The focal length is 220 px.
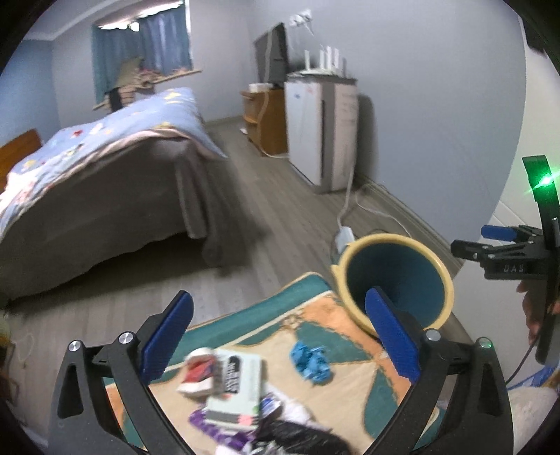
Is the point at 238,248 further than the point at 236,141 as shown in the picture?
No

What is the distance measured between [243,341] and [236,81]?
3.188 metres

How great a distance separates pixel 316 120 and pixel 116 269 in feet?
3.719

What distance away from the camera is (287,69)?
3.638 feet

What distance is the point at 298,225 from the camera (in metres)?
0.925

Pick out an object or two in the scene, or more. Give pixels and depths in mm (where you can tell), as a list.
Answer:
- white box (238, 389): 242 mm
- red-and-white packet (197, 371): 255 mm
- wooden cabinet (265, 118): 1375 mm
- bed (104, 174): 503 mm
- patterned mat (350, 325): 334 mm
- black bag (298, 437)

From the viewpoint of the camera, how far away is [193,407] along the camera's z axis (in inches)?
9.34

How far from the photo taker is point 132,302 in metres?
0.638

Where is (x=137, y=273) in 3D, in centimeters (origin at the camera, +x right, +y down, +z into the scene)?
(-60.0, 17.8, 74.7)

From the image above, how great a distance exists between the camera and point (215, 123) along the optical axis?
2.709 meters

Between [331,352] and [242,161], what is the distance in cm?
146.6

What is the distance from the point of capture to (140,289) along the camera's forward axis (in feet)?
2.252

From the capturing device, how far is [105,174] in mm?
503

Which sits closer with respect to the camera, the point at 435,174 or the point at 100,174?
the point at 100,174

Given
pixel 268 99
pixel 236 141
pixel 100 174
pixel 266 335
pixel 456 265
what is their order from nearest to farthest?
pixel 266 335 < pixel 100 174 < pixel 456 265 < pixel 268 99 < pixel 236 141

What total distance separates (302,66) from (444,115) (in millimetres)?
942

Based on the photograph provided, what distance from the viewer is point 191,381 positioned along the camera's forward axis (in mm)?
245

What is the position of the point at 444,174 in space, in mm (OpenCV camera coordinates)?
(612, -210, 613)
